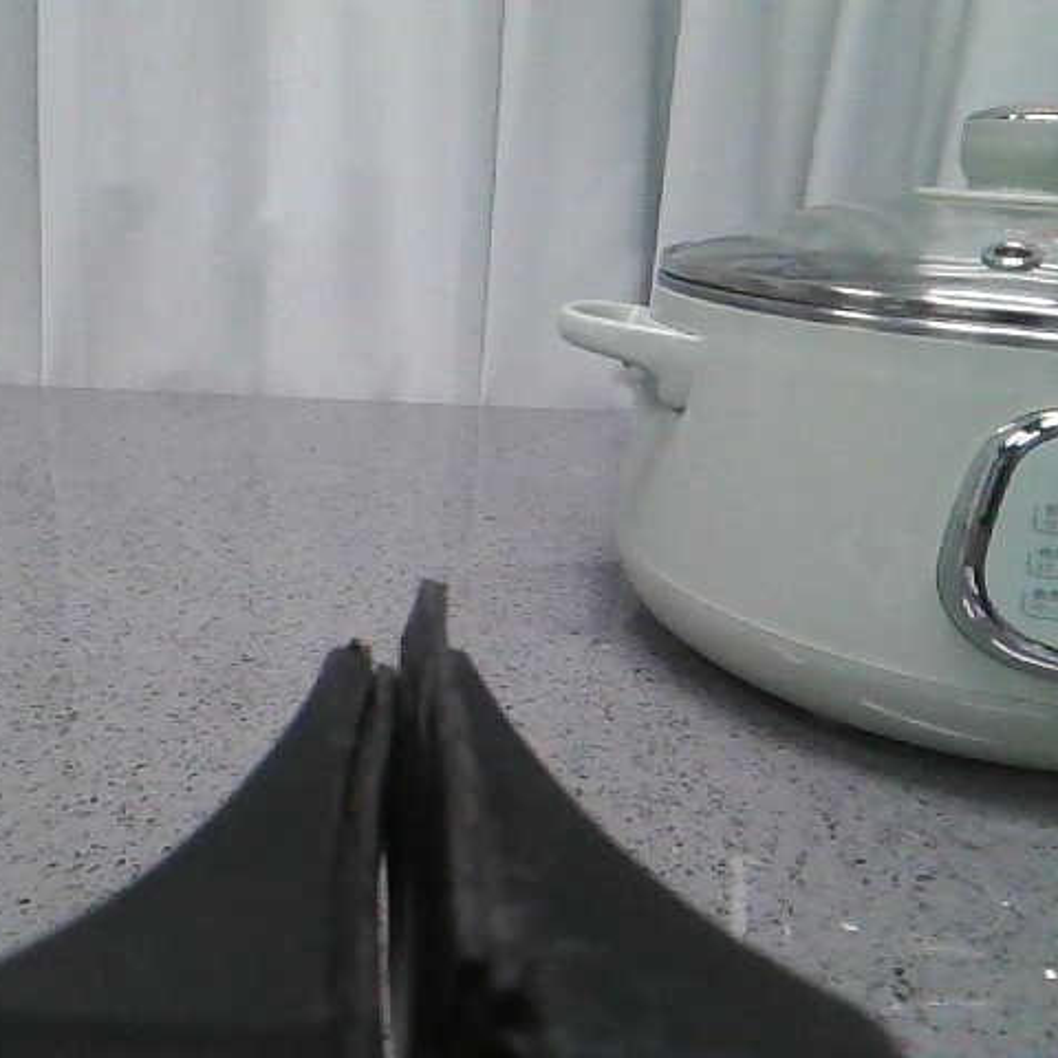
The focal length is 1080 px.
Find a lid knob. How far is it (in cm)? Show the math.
Position in the image: (1037, 150)
Edge pixels: (1034, 191), (1037, 108)
Apparent size = √((1037 − 1034)² + (191 − 108)²) = 83 px
True size ≈ 2.7 cm
Depth = focal length × true size / apparent size = 1080 × 2.7 / 83 = 35.1 cm
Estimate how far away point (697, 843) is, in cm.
28.8
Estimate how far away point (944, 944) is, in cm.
25.4
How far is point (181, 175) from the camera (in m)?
0.744
